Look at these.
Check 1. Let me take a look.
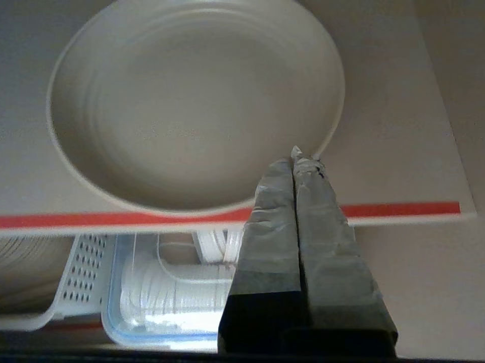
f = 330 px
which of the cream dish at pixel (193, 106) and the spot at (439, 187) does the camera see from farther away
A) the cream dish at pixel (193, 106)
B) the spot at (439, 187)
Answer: A)
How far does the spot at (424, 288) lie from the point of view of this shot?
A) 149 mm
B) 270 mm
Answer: B)
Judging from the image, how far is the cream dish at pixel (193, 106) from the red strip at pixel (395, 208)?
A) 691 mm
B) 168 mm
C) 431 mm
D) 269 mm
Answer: B)
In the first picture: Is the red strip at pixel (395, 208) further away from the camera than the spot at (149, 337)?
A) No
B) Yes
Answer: A)
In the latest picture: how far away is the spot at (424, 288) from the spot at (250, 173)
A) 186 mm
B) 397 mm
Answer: A)
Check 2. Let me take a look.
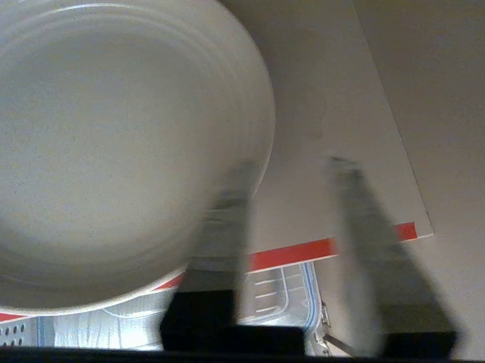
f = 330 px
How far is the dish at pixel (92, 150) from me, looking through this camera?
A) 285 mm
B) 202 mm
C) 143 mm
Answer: B)
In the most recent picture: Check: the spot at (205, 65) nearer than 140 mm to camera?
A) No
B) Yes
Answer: A)
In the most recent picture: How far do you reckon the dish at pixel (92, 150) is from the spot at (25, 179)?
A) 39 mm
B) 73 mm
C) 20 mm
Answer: A)
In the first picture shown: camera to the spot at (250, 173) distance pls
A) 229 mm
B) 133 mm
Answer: A)
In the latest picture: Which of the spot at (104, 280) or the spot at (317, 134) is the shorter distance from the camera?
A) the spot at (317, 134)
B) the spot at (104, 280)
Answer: B)
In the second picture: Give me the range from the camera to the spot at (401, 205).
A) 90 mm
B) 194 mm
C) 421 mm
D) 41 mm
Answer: B)
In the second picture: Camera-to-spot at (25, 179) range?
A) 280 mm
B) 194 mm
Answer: B)
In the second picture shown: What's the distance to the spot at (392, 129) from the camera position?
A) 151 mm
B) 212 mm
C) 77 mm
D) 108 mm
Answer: B)
